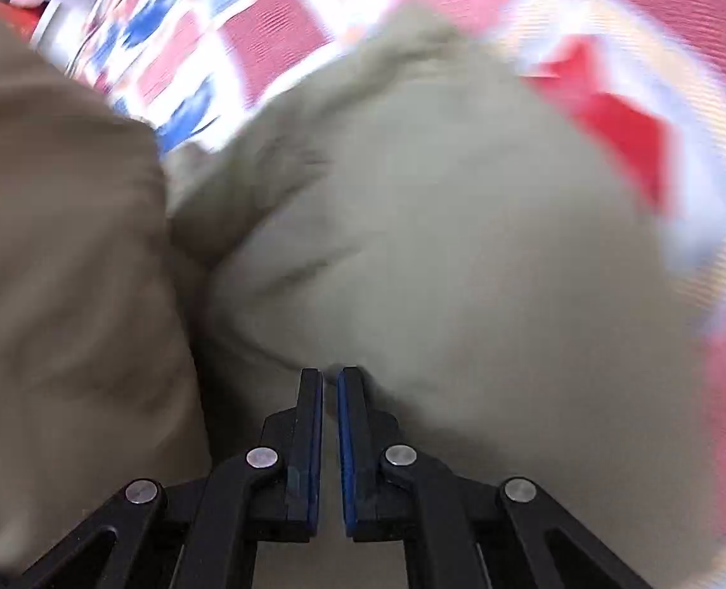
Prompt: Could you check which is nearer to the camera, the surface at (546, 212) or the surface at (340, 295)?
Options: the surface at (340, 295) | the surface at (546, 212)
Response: the surface at (546, 212)

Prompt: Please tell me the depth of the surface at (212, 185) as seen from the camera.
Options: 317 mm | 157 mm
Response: 157 mm

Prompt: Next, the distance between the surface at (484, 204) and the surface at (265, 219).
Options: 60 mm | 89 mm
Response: 89 mm

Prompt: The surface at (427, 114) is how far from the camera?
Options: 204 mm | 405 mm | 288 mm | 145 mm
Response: 145 mm

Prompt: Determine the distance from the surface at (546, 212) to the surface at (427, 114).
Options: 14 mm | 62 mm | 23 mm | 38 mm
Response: 62 mm

